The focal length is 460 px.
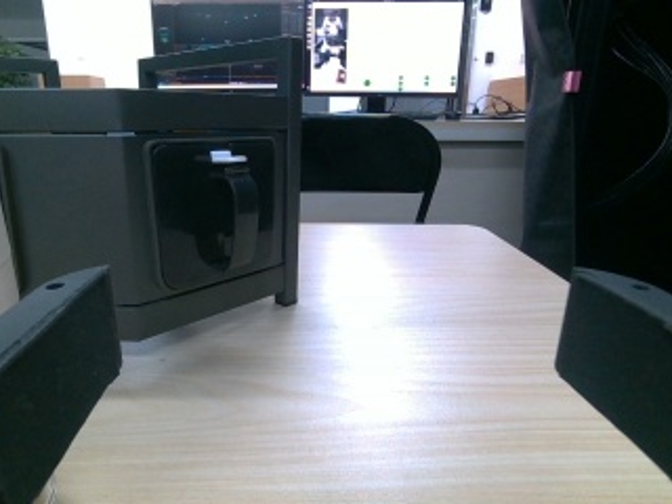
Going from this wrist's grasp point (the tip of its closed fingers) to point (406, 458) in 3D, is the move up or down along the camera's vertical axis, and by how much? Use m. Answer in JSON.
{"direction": "down", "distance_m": 0.060}

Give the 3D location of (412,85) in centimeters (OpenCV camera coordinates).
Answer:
(29.7, -65.9, 183.4)

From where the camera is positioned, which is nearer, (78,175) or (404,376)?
(78,175)

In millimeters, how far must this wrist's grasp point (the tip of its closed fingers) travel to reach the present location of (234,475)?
72

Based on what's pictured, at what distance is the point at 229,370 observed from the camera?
0.629 ft

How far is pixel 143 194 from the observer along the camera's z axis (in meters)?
0.175

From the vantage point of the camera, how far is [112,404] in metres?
0.164

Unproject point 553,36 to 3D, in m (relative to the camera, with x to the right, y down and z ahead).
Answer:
(0.571, -0.570, 1.259)

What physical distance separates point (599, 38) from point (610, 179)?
364 mm

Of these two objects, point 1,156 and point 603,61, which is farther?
point 603,61

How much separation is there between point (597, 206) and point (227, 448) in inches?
54.23

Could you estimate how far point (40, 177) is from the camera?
168mm

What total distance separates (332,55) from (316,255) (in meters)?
1.644

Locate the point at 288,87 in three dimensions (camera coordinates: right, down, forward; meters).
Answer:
(-0.024, -0.082, 0.226)

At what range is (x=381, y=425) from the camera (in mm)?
165

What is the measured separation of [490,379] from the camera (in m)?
0.199

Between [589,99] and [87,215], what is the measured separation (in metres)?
1.390

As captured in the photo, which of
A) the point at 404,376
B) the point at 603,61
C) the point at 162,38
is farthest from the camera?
the point at 162,38

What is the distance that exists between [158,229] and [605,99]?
1404 millimetres

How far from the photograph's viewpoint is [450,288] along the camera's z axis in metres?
0.299

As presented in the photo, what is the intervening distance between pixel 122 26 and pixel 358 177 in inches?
133.92

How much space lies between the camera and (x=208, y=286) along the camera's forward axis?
21.0 cm

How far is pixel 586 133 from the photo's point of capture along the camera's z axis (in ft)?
4.250

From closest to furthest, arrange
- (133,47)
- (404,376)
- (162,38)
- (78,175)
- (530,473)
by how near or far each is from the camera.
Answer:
(530,473) → (78,175) → (404,376) → (162,38) → (133,47)

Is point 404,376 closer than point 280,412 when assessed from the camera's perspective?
No

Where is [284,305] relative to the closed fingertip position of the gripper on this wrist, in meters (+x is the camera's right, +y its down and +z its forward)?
(-0.028, 0.024, 0.147)

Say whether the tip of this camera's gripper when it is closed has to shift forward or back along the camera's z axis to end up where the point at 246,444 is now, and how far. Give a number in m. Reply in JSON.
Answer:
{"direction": "forward", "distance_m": 0.037}
